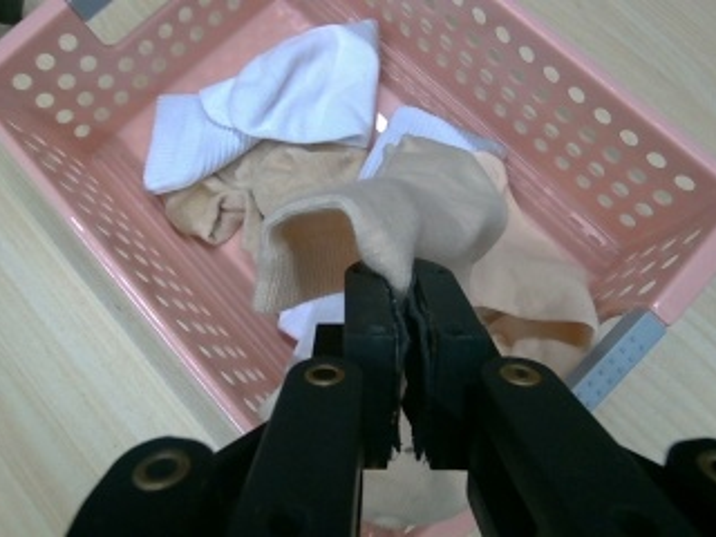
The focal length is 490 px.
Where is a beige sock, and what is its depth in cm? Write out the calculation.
Pixel: (283, 171)
Edge pixels: (190, 234), (348, 146)
Size in the image = √((348 - 190)² + (234 - 146)²) = 181 px
Physical size ≈ 10.4 cm
Distance from the camera = focal length × physical size / size in the image = 490 × 10.4 / 181 = 28.2 cm
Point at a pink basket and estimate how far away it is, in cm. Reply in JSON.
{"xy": [620, 189], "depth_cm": 24.1}
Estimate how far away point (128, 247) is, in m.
0.233
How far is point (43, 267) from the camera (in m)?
0.291
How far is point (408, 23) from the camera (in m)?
0.277
